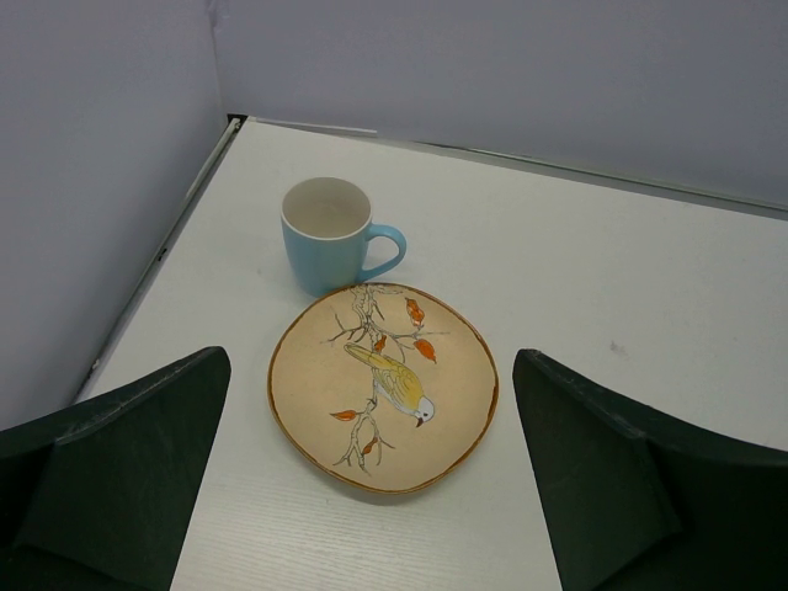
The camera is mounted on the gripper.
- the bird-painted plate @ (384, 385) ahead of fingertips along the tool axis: 5.3 in
